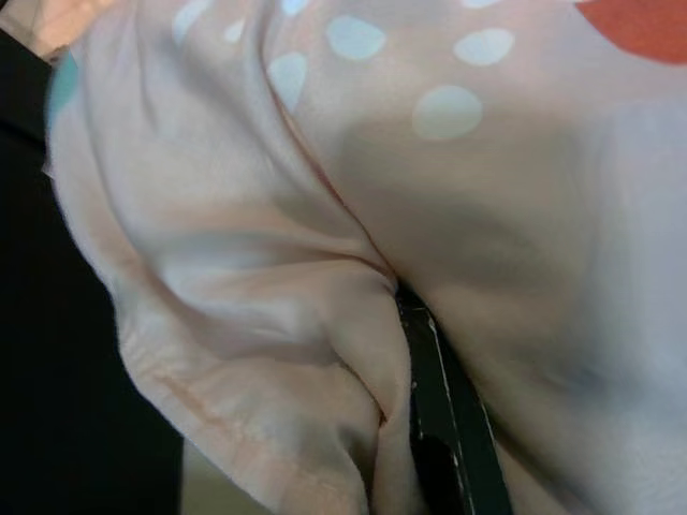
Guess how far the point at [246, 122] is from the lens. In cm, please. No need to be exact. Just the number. 10
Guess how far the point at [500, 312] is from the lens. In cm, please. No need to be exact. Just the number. 8
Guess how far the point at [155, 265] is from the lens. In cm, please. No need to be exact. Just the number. 11
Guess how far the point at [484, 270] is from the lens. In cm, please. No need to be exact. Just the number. 8
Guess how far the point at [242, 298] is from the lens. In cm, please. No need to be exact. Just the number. 9
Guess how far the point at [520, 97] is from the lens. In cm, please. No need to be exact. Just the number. 7
